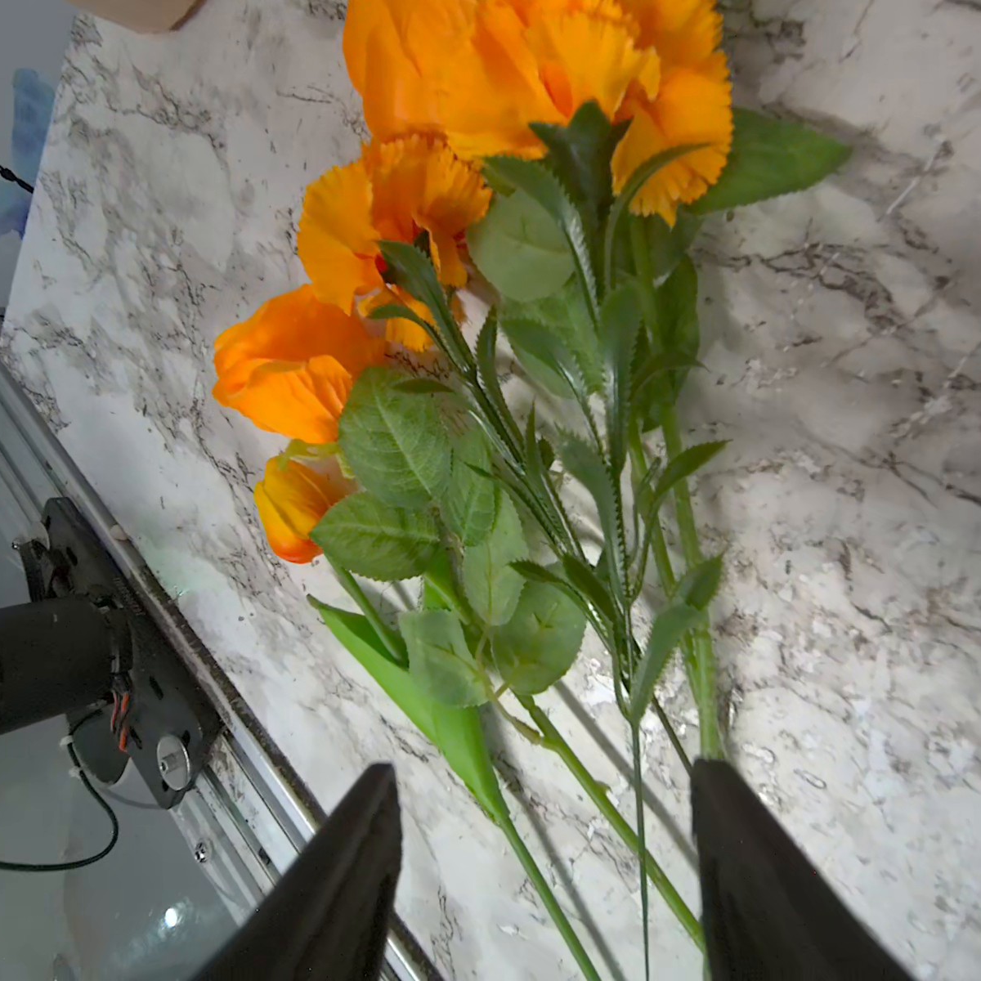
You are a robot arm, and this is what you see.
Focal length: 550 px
Across and up/down, how far is the marigold at <291, 359> from where the TCP is pointing in centimeters? Tell me briefly. Shift it 9 centimetres to the left and 4 centimetres up.
Could you estimate how far the stem at <557, 744> is from the fingertips of the gripper in centimeters? Tell me briefly. Around 11 centimetres to the stem at <557, 744>.
How far past the fingertips, in the pointing direction, is the marigold at <291, 359> in centimeters? Tell me briefly. That'd be 14 centimetres.
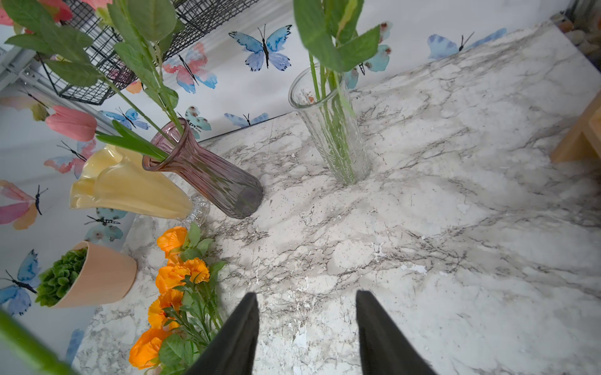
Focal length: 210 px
Across and up/down, how far is the tulip at <76, 124> from where the TCP is pointing in centimeters? Tell me briefly. Shift it 30 centimetres to the left and 3 centimetres up.
Could you estimate how far the purple vase at <226, 185> is from the fingertips of the gripper in centimeters? Tell me briefly. Around 34 centimetres to the purple vase at <226, 185>.
How far past the fingertips, in the pointing direction, is the tulip at <76, 124> in centimeters? Tell me briefly. That'd be 22 centimetres.
